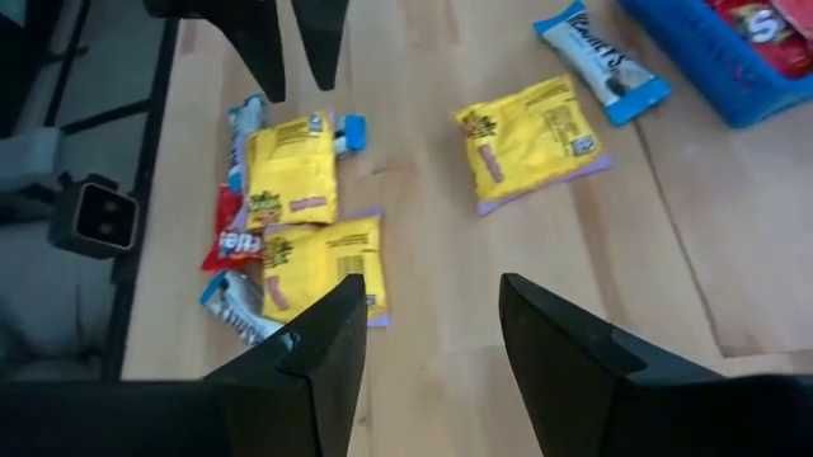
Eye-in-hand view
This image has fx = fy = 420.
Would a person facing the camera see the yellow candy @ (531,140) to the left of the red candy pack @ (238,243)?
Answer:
Yes
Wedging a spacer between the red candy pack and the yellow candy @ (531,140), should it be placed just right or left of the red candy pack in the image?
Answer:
Right
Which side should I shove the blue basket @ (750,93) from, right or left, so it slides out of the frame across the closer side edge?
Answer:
Left
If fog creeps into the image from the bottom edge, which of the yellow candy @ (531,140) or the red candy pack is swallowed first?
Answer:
The red candy pack
